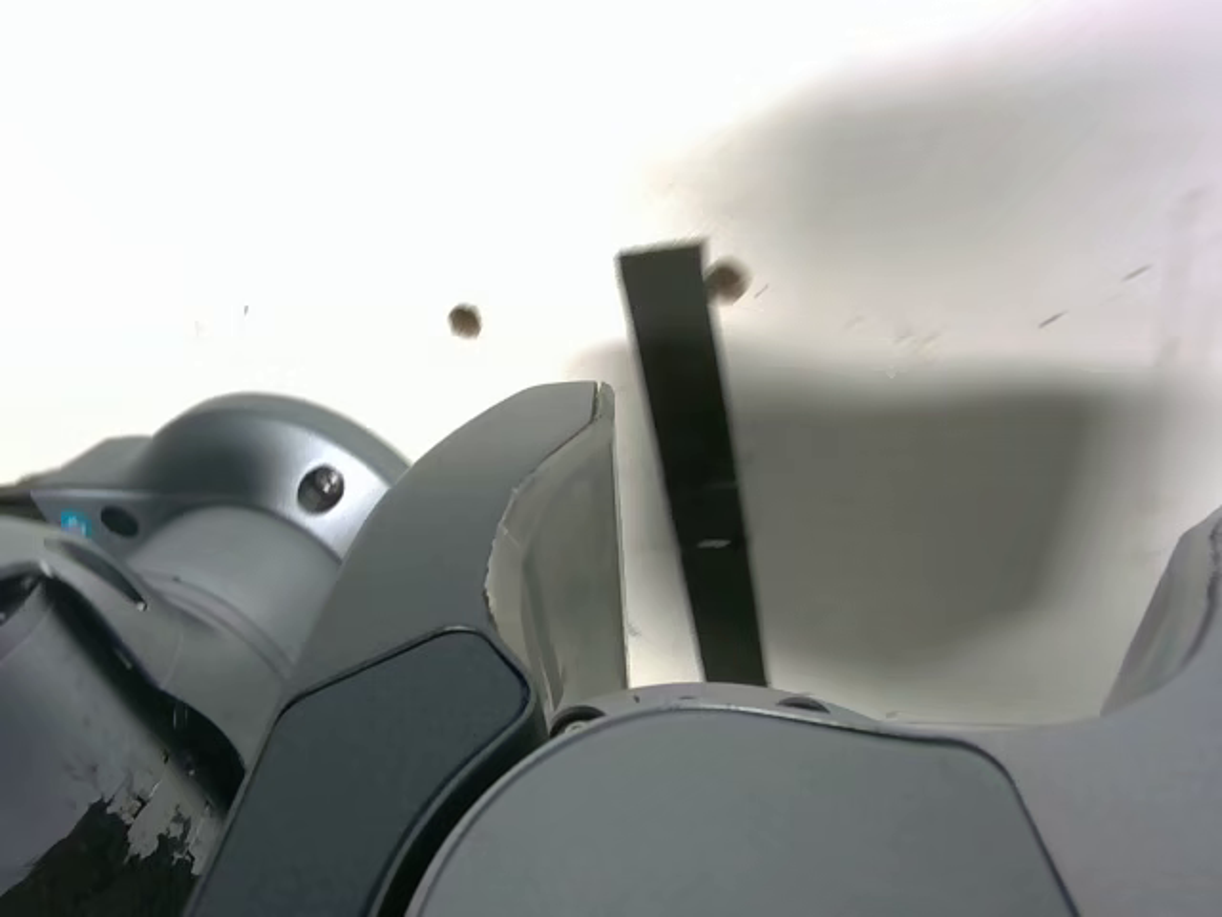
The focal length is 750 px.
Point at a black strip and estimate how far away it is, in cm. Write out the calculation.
Location: (690, 486)
Endpoints: (663, 473), (735, 462)
Size in the image = √((735 - 663)² + (473 - 462)²) = 73 px
Actual size ≈ 1.9 cm
Distance from the camera = focal length · actual size / size in the image = 750 · 1.9 / 73 = 19.5 cm
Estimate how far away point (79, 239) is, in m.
0.194
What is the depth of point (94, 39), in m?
0.166
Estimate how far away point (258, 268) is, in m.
0.188
